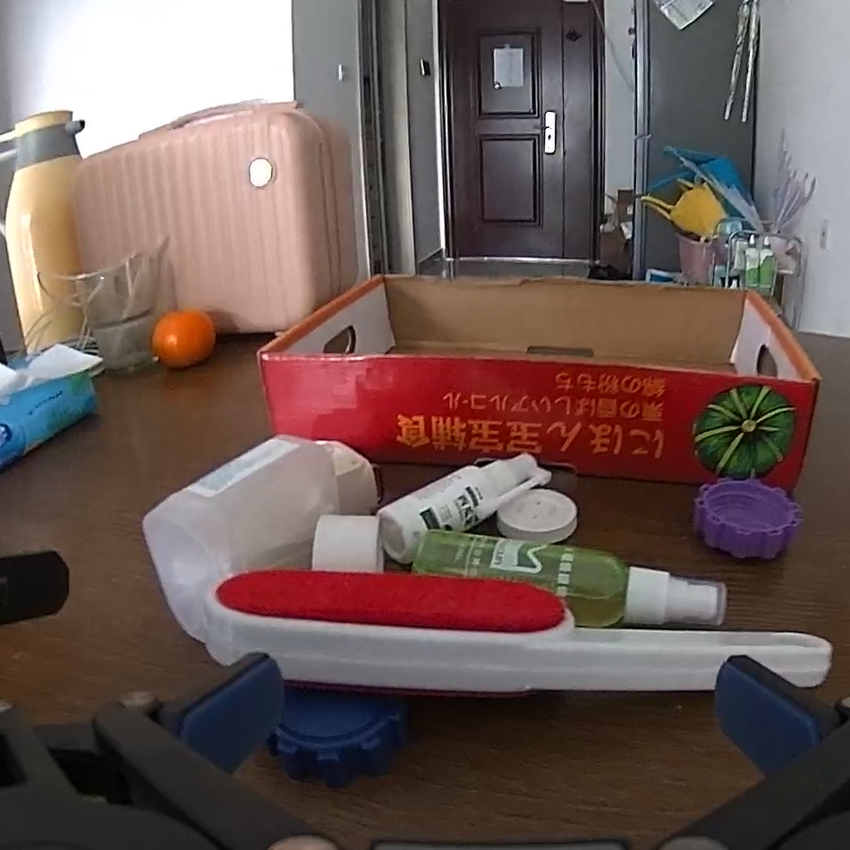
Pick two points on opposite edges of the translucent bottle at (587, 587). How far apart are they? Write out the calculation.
Real size ~ 12.8 cm
Edge pixels: (416, 556), (724, 613)
Size in the image = sqrt((724 - 416)**2 + (613 - 556)**2) = 313 px
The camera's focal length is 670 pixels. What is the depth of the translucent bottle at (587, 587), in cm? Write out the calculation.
Distance = focal length * real size / size in the image = 670 * 12.8 / 313 = 27.4 cm
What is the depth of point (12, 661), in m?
0.249
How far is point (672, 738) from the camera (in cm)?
22.4
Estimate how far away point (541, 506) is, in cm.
34.1
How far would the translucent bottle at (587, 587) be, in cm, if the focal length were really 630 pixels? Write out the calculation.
Distance = focal length * real size / size in the image = 630 * 12.8 / 313 = 25.8 cm
